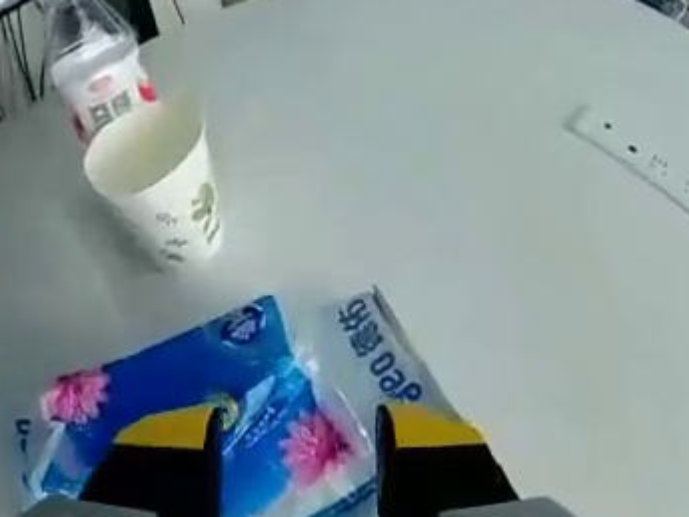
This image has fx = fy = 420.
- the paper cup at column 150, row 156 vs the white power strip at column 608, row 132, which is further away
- the white power strip
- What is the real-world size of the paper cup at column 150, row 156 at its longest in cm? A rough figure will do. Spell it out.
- nine centimetres
